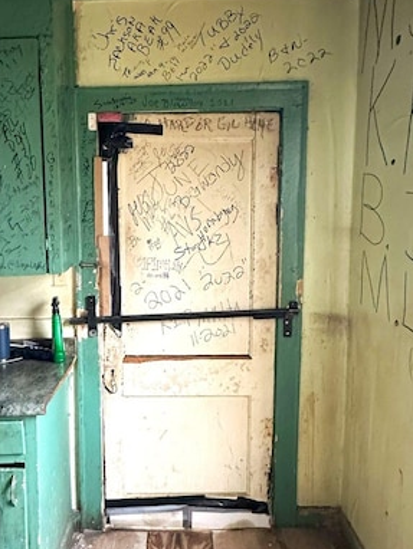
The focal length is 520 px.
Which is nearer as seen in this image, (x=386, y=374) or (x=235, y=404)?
(x=386, y=374)

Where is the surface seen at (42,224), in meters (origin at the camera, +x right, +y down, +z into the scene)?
(-0.67, -0.20, 2.04)

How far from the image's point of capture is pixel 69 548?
236 cm

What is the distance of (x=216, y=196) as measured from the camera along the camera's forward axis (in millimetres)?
2390

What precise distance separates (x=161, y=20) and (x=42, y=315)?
1.44 m

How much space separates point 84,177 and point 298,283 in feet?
3.63

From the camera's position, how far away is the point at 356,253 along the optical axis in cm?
238

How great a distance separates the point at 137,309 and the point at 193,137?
0.85 meters

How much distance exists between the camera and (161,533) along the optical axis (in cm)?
252

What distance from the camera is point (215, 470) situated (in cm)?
258

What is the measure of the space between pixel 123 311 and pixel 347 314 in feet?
3.45

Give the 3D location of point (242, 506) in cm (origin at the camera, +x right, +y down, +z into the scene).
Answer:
(16, 112, 259)

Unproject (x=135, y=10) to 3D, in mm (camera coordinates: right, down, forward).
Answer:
(-320, -1180, 2232)

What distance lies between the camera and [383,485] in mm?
2116

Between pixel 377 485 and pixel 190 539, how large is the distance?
91 cm

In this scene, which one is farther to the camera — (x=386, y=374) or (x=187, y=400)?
(x=187, y=400)

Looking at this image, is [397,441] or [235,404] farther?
[235,404]

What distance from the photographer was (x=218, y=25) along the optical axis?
2266 millimetres

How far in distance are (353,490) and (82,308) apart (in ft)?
4.84

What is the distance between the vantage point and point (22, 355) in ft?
7.46

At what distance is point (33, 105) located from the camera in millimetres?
1952
